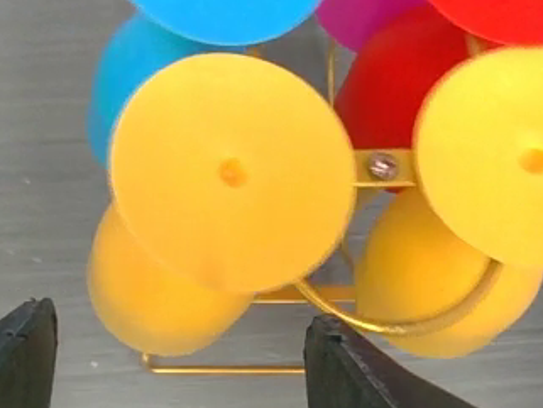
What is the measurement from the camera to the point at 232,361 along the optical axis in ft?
1.778

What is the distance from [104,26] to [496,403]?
0.429 m

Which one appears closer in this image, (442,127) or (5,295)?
(442,127)

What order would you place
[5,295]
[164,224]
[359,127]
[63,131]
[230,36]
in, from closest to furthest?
[164,224] → [230,36] → [359,127] → [5,295] → [63,131]

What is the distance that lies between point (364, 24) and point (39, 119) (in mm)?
296

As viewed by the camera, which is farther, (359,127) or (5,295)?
(5,295)

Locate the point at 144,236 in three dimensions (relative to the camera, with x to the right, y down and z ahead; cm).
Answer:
(-3.7, 0.9, 20.9)

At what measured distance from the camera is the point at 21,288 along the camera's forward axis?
537 mm

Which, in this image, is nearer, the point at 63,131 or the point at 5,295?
the point at 5,295

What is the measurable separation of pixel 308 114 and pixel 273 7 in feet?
0.122

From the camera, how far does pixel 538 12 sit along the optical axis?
25.2 centimetres

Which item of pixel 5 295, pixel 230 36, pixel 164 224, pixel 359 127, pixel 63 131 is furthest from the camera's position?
pixel 63 131

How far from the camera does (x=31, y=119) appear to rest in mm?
574

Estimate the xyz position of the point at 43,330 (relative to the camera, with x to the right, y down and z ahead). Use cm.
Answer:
(-4.2, 2.3, 13.1)

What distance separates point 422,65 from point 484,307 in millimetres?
108

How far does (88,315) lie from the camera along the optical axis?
0.538 meters

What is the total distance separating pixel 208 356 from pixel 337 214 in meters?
0.342

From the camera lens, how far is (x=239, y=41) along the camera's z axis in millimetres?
232

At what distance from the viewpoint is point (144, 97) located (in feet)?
0.721

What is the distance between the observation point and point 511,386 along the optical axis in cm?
56.4

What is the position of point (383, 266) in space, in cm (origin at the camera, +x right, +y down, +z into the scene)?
(5.0, 2.9, 34.5)

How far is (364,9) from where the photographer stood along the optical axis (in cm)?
38.7

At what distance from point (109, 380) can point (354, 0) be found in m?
0.317
